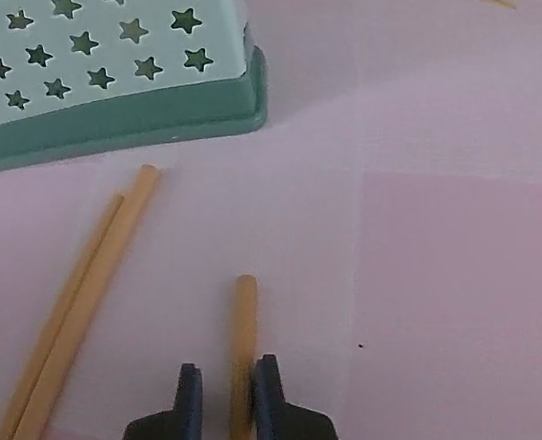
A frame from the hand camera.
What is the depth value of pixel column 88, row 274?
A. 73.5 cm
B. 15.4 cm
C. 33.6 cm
B
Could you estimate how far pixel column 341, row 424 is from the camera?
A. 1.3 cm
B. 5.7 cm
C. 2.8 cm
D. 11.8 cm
D
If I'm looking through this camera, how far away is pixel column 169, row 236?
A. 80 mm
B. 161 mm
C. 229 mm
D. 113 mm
B
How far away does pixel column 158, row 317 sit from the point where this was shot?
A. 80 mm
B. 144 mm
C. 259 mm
B
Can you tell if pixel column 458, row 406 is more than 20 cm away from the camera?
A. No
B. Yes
A
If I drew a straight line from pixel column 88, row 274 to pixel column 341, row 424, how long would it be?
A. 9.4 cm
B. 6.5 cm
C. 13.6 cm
A
